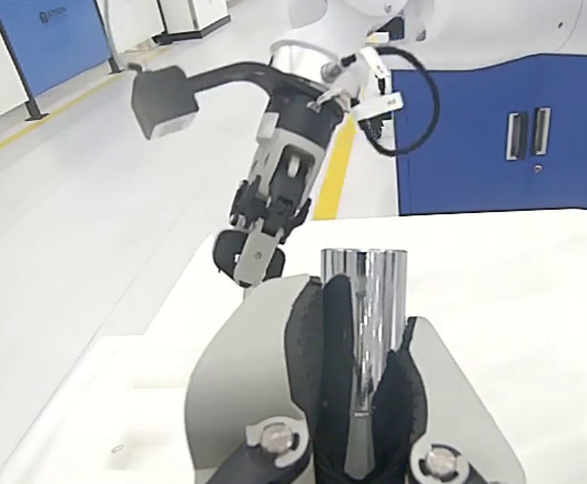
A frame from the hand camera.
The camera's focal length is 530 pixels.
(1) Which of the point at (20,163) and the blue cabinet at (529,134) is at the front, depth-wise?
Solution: the blue cabinet at (529,134)
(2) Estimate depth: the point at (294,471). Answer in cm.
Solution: 7.8 cm
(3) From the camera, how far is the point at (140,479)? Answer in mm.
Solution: 418 mm
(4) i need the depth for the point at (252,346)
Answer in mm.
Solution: 100 mm
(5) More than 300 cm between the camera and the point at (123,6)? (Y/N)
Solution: Y
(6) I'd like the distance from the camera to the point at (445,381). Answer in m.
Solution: 0.098 m
